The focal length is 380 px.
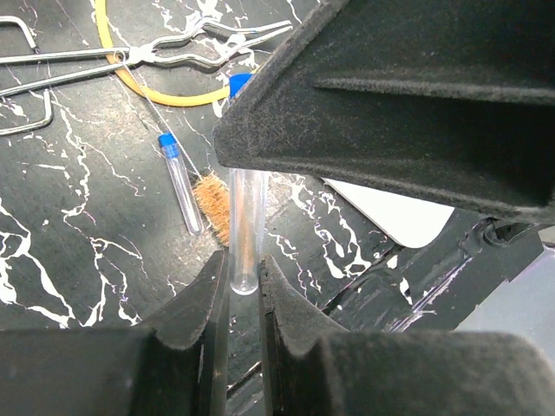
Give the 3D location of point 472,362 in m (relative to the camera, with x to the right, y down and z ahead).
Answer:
(0.017, 0.013, 0.033)

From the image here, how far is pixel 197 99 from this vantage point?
29.5 cm

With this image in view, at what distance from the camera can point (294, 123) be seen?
9.1 centimetres

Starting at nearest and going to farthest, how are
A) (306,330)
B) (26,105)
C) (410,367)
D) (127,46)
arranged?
(410,367), (306,330), (26,105), (127,46)

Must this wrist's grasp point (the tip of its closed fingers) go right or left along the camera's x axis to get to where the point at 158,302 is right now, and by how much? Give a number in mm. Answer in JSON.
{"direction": "left", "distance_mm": 85}

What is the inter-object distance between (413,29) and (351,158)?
30 mm

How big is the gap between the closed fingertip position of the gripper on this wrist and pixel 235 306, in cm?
19.2

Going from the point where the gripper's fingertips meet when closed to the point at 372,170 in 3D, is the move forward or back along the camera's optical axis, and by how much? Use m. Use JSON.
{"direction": "back", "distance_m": 0.058}

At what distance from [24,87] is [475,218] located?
1.439 ft

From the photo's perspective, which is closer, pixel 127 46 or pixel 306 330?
pixel 306 330

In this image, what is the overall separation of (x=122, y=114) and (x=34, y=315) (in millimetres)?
166

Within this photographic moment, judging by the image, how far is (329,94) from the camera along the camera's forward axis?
85mm

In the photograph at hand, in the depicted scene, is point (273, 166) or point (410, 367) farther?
point (273, 166)

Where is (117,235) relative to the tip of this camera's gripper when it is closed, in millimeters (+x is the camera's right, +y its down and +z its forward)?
(-112, 2, 136)

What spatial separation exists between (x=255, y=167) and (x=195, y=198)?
0.684 ft

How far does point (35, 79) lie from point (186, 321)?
0.858ft

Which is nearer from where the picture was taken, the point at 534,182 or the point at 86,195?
the point at 534,182

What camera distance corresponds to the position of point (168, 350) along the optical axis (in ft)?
0.13

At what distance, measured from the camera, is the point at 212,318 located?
0.08m

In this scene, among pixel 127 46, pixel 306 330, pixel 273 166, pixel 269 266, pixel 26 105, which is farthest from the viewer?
pixel 127 46

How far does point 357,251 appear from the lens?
1.207 feet

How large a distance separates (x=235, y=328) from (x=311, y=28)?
29.2 cm

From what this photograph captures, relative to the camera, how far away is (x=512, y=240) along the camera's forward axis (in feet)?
1.45

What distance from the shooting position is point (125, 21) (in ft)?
0.90

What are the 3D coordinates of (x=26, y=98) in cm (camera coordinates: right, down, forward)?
(-17.9, -7.8, 25.3)

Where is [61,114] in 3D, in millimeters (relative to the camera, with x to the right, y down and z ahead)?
(-158, -68, 262)

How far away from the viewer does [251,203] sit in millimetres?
122
